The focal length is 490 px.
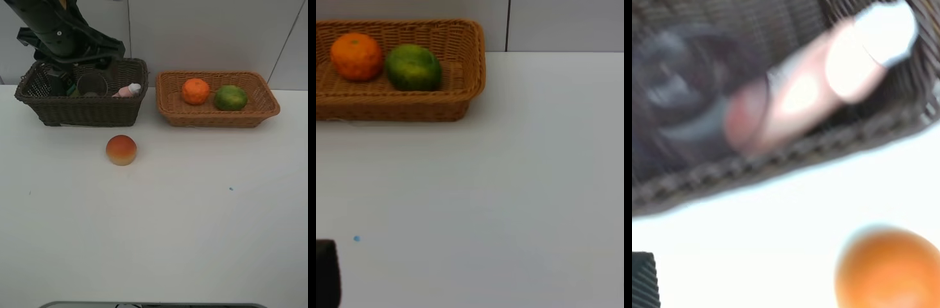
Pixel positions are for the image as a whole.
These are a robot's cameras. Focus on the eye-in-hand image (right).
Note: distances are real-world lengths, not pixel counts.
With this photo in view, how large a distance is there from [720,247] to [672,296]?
39 millimetres

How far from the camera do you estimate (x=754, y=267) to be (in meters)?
0.30

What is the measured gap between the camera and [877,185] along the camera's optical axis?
0.30 meters

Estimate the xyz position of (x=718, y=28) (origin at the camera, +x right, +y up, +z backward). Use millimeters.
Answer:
(-45, 83, -326)

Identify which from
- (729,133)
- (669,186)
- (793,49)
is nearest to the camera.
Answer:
(669,186)

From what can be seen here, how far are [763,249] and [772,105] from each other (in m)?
0.10

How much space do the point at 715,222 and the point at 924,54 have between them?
0.16 m

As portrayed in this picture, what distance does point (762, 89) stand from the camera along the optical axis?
0.854 feet

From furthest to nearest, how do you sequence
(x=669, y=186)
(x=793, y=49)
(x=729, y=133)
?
1. (x=793, y=49)
2. (x=729, y=133)
3. (x=669, y=186)

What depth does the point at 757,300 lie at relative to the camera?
0.967ft

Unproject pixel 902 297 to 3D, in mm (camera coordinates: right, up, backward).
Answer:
(58, -72, -248)

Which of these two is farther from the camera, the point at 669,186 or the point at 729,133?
the point at 729,133

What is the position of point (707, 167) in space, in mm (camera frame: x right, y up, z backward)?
(-34, -6, -213)

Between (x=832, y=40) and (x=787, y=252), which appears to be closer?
(x=832, y=40)

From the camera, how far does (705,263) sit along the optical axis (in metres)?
0.30

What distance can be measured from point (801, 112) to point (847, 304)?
0.348 ft

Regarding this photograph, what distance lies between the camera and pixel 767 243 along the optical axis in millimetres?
300

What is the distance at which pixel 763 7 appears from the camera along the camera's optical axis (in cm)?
32.8

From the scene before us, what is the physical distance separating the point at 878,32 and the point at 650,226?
0.585 feet

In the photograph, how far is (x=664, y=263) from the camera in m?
0.30

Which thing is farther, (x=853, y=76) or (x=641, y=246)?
(x=641, y=246)

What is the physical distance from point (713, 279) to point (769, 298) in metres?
0.04

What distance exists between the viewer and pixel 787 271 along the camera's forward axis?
11.69 inches
